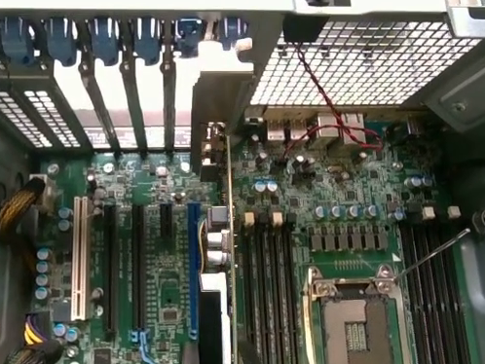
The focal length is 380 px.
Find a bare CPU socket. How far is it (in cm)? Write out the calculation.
Position in the image: (354, 332)
Endpoints: (325, 341), (390, 336)
Span in pixels = sqrt((390 - 325)^2 + (341 - 336)^2) = 65 px
Physical span: about 4.9 cm
Depth = focal length * physical span / span in pixels = 380 * 4.9 / 65 = 28.6 cm
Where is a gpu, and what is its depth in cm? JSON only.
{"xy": [214, 346], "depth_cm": 12.1}
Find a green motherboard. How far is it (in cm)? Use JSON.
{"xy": [161, 294], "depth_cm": 27.6}
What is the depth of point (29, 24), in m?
0.177
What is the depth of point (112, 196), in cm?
28.8
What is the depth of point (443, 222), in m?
0.282
